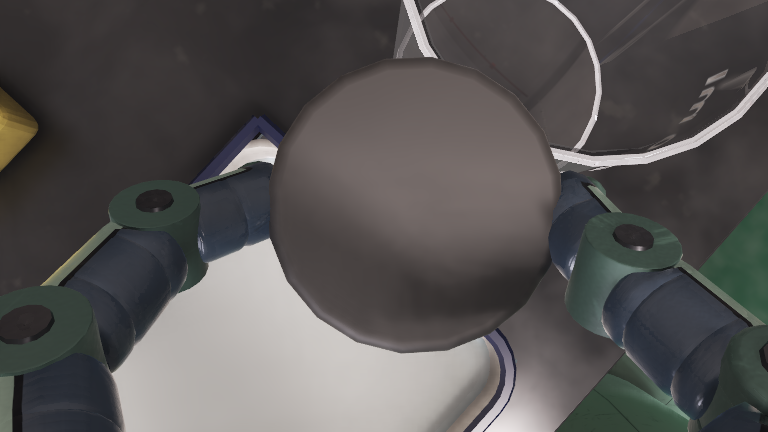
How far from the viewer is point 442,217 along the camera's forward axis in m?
0.084

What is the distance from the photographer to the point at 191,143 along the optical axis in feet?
0.846

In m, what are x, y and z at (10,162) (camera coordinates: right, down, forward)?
(-0.150, -0.022, 0.256)

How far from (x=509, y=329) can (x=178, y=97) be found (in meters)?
0.164

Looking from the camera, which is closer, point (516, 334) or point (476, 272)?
point (476, 272)

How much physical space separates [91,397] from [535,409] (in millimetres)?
230

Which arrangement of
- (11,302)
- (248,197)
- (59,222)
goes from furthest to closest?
(59,222), (248,197), (11,302)

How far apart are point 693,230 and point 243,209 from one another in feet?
0.761

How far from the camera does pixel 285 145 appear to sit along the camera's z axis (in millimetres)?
83

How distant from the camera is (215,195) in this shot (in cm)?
8.0

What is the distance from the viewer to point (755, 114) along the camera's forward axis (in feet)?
0.867

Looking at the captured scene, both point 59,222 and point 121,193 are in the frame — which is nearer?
point 121,193

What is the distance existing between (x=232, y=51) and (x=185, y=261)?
201mm

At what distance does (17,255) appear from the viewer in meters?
0.255

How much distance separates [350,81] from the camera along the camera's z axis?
0.083 metres

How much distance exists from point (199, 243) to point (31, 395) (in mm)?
30

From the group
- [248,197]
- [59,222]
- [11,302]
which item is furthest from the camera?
[59,222]

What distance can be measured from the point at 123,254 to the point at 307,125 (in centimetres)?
2.8

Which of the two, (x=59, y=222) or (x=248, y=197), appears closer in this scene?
(x=248, y=197)

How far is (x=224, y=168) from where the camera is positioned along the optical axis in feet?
0.780

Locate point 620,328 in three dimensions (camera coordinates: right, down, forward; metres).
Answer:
(0.027, 0.013, 0.072)

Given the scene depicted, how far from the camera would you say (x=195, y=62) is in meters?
0.259

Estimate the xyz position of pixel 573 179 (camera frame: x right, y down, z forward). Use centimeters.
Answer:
(2.6, -0.5, 8.7)
